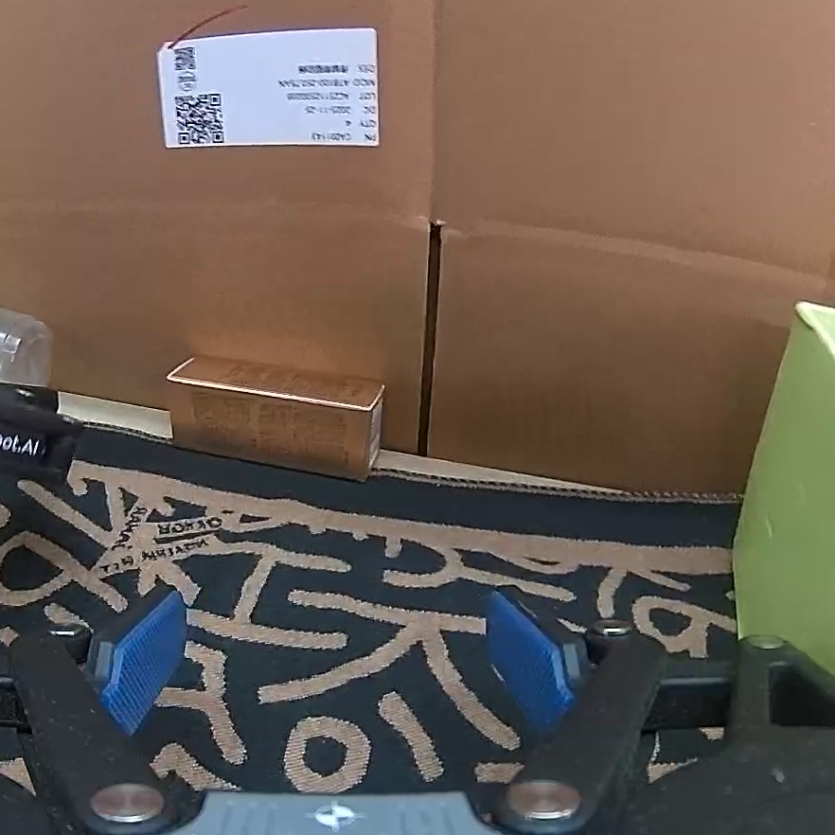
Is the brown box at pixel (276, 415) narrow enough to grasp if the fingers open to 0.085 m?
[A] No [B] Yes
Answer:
B
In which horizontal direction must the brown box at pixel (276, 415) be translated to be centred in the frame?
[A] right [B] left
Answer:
A
